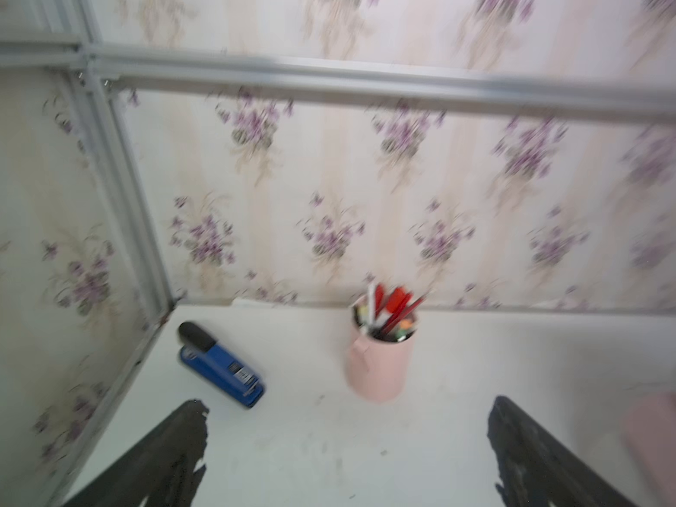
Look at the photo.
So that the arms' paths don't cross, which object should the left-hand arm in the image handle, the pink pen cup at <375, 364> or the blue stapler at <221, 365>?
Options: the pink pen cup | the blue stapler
the blue stapler
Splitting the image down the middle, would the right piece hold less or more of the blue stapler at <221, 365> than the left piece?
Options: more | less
less
